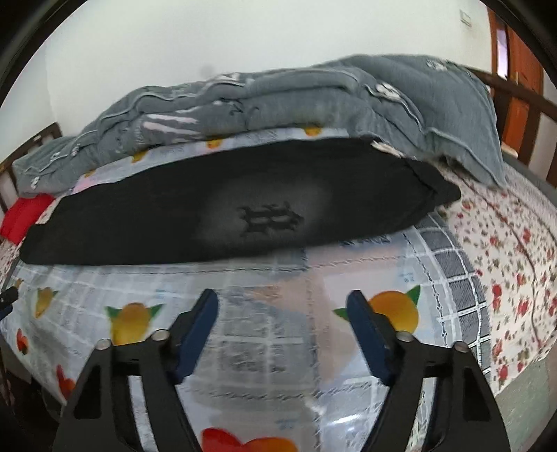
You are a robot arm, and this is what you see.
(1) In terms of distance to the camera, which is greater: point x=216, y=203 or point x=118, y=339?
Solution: point x=216, y=203
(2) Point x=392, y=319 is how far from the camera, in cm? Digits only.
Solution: 15.5
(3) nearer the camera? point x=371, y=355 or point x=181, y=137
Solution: point x=371, y=355
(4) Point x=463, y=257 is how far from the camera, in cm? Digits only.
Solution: 18.4
